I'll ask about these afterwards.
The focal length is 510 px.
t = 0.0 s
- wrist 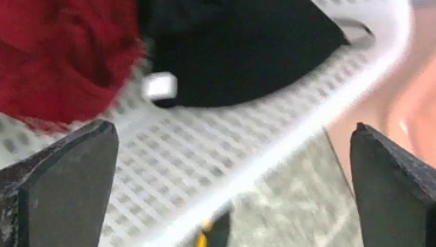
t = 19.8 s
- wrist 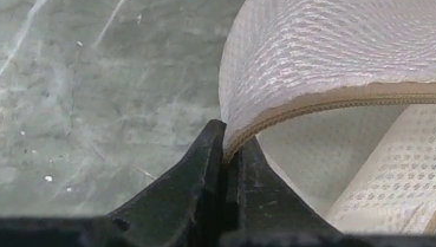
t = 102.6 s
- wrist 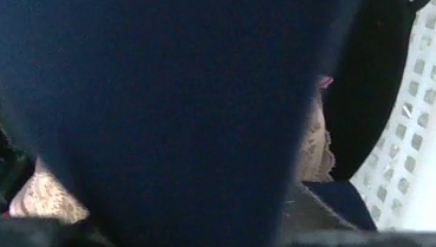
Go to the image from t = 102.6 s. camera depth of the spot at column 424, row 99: 8 in
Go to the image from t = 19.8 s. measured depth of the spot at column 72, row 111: 10 in
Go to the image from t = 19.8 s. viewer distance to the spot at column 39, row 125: 10 in
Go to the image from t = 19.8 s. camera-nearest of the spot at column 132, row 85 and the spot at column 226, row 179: The spot at column 226, row 179
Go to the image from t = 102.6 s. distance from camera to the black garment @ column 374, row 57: 9 in
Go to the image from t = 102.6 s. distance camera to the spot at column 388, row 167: 9 in
